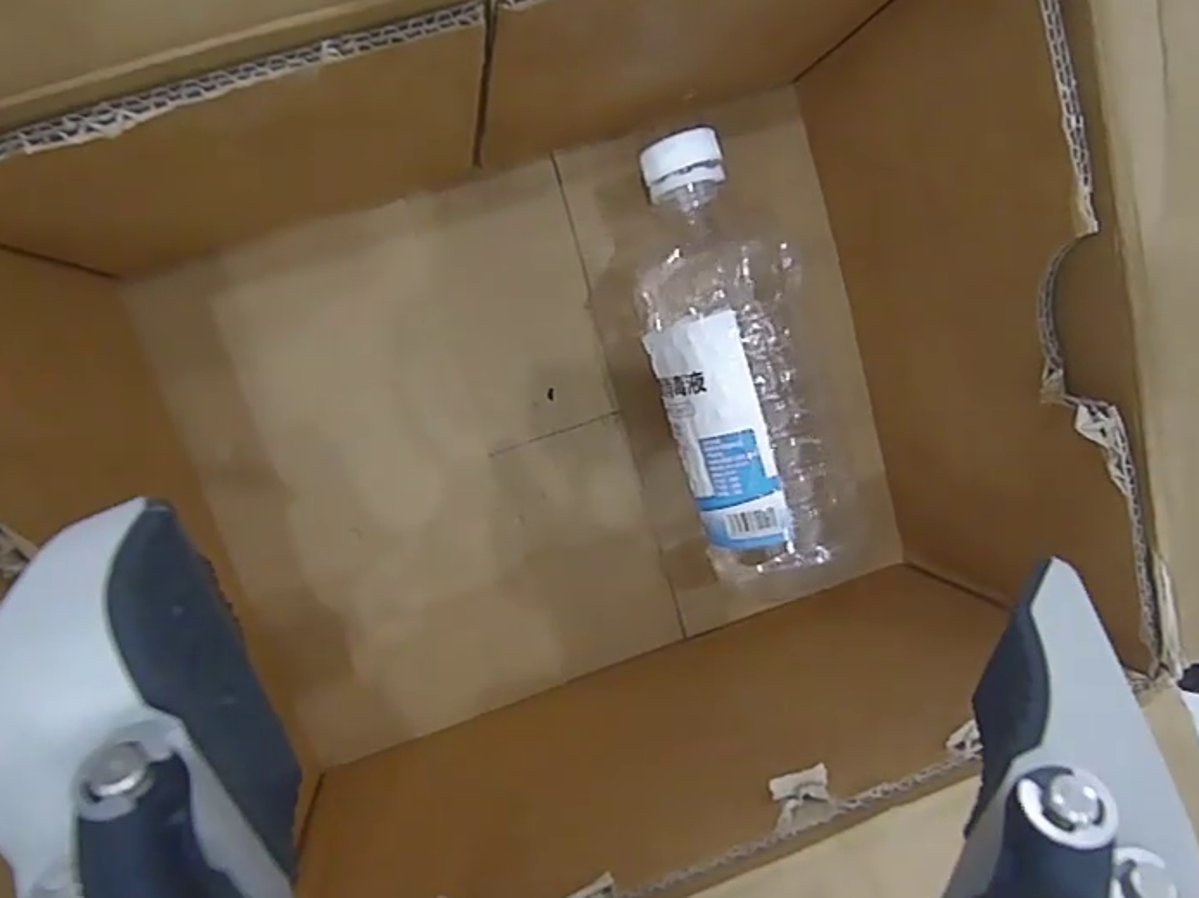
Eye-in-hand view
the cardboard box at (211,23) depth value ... 16.8 centimetres
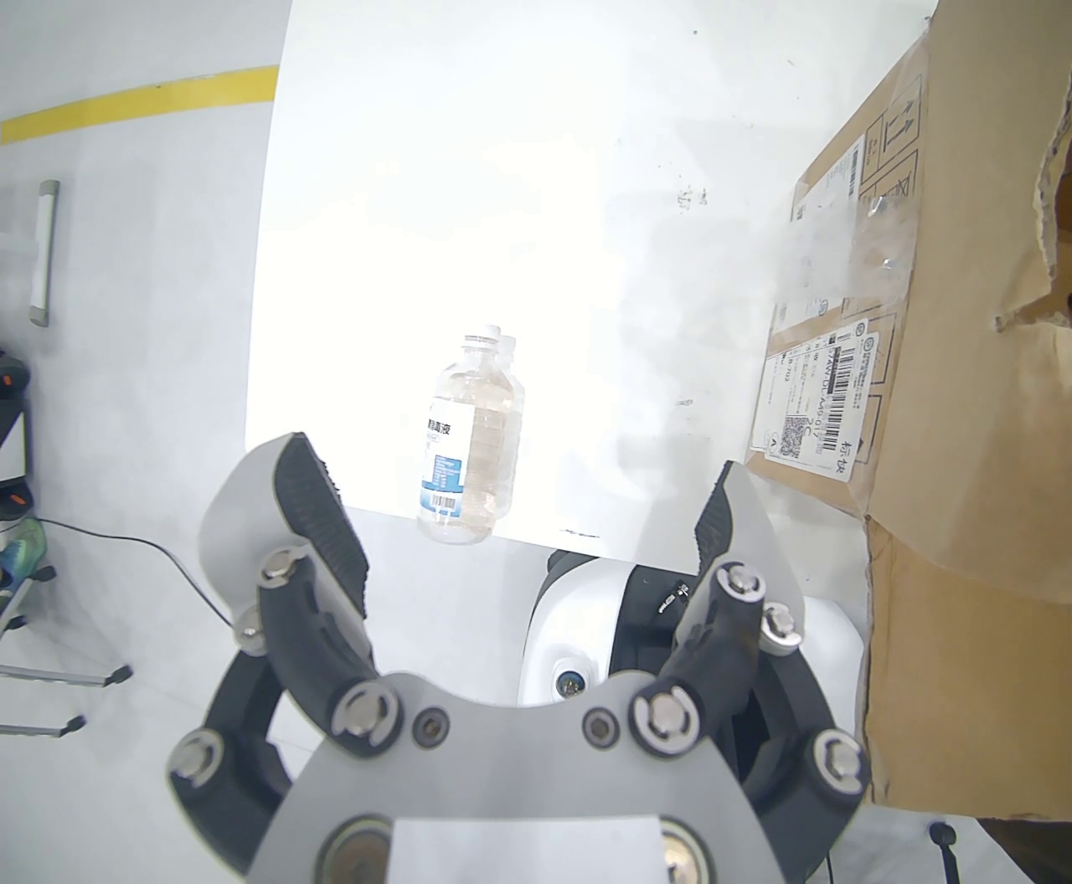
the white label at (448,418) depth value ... 31.2 centimetres
